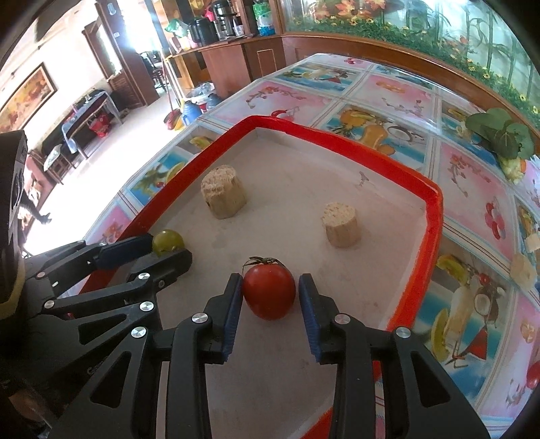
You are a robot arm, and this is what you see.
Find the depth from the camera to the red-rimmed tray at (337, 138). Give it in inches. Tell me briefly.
The depth is 6.1in.
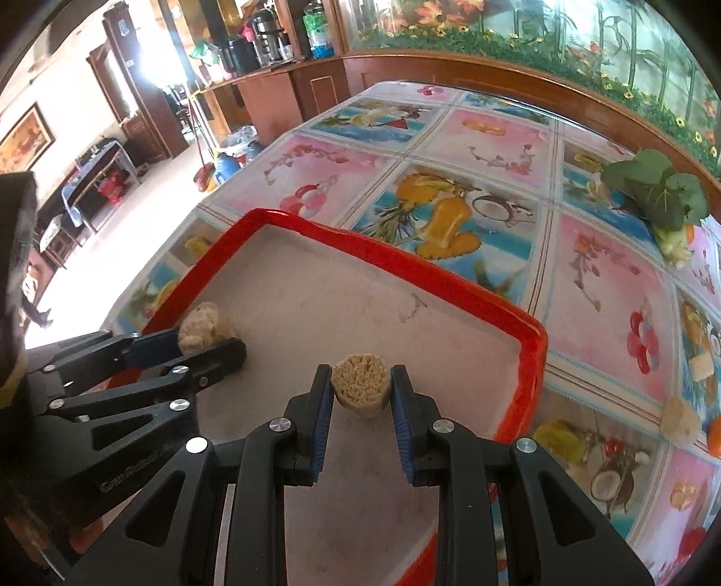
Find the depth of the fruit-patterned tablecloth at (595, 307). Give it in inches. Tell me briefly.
The depth is 5.1in.
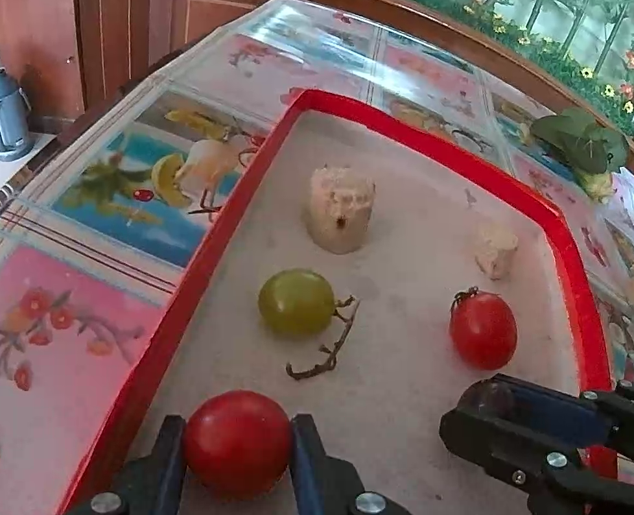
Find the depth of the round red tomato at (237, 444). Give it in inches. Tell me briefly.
The depth is 3.6in.
